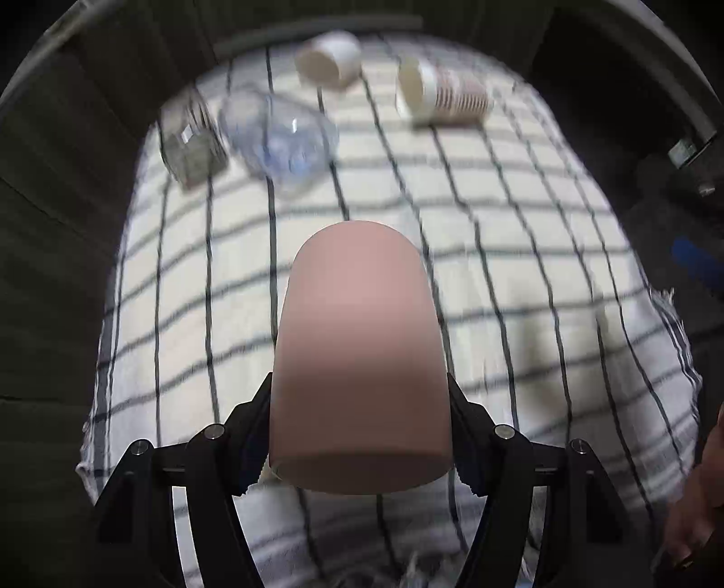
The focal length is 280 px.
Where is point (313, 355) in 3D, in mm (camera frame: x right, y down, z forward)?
(-14, 15, 83)

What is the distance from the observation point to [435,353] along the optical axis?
9.4 centimetres

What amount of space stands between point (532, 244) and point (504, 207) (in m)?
0.043

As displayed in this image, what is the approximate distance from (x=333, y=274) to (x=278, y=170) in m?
0.140

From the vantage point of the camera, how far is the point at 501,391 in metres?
0.185

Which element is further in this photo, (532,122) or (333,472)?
(532,122)

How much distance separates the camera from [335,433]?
0.067m

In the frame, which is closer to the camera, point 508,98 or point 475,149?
point 475,149

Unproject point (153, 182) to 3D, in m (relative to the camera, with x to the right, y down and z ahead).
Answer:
(-0.243, -0.146, 0.236)

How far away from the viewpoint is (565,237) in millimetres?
217

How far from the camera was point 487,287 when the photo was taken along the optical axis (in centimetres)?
20.5

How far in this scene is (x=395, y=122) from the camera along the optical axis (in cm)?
25.0

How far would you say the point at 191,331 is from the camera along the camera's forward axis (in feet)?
0.644

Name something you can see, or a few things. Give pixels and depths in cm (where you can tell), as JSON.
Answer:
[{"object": "pink cup", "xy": [360, 358], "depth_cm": 7.9}, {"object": "white cup", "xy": [331, 62]}, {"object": "glass jar", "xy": [193, 145]}, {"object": "clear plastic cup", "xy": [281, 141]}, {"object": "checked cloth", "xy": [521, 272], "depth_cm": 20.8}, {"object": "patterned paper cup", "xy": [446, 96], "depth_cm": 20.1}]

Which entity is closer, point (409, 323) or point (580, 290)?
point (409, 323)

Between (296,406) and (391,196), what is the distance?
199 millimetres

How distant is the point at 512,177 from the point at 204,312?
316 mm

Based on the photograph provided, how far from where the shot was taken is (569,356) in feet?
0.625
